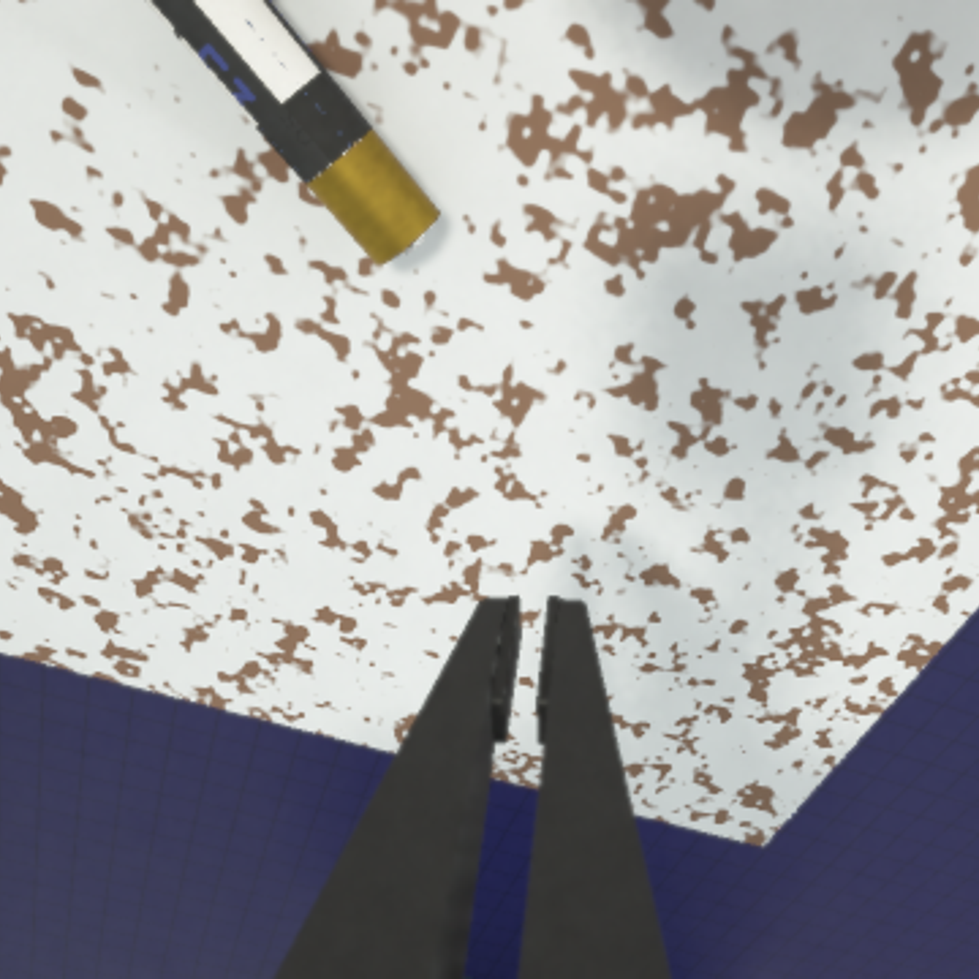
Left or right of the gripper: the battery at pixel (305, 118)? left
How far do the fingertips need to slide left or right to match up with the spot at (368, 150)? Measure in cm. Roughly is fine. left by 3
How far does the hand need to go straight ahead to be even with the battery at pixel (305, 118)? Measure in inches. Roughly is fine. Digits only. 2
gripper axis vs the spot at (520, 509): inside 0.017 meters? No
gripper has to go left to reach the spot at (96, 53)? Yes
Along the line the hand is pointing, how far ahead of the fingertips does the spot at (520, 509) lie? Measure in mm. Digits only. 66
